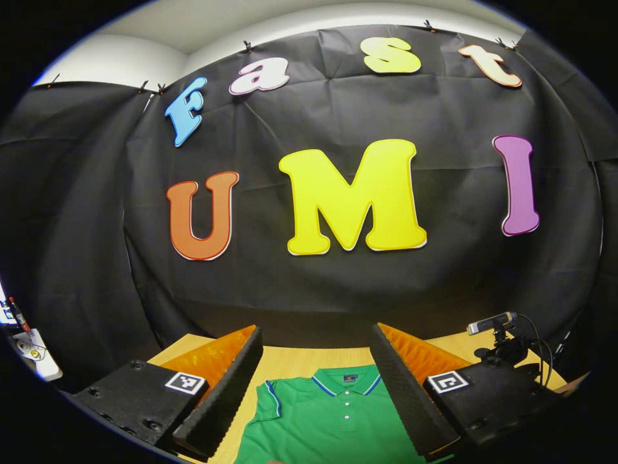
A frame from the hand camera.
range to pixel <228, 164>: 22.5 inches
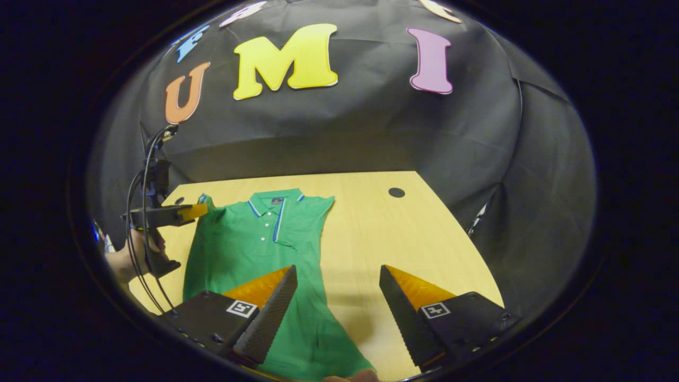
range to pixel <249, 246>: 12.9 inches
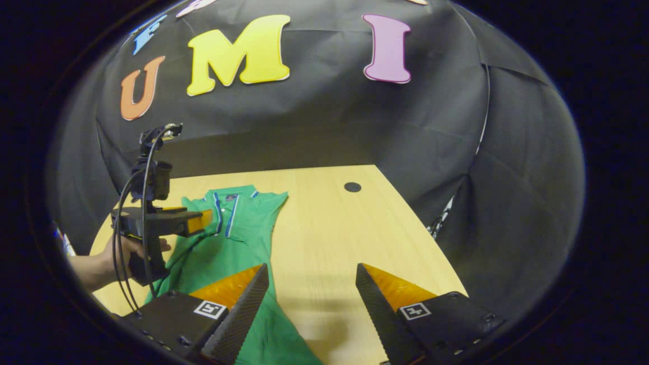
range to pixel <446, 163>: 22.9 inches
